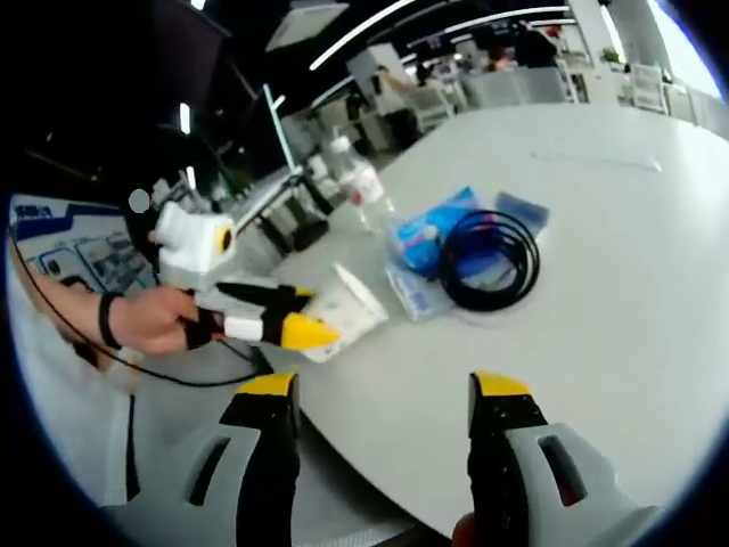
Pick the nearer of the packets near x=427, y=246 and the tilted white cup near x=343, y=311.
The tilted white cup
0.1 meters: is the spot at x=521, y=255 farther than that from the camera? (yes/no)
Yes
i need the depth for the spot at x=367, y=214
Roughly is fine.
Around 40 centimeters
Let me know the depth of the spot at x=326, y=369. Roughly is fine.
Around 26 centimeters
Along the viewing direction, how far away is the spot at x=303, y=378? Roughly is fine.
Around 26 centimeters
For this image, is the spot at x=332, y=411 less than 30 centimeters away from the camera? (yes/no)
Yes
